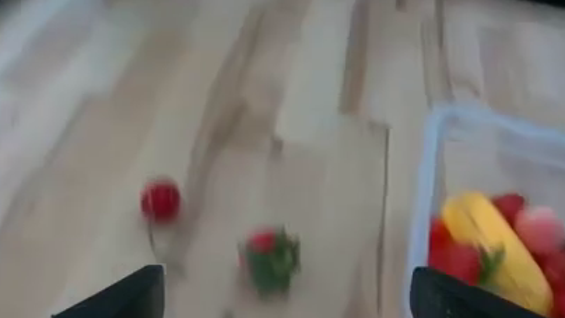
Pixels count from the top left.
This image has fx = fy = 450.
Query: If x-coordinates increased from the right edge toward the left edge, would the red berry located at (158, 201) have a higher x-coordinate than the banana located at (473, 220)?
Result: yes
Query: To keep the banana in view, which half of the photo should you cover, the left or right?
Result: left
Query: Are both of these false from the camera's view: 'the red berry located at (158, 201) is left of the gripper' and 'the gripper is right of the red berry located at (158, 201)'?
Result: no
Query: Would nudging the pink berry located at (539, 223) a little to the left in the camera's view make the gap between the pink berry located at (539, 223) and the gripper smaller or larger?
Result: smaller
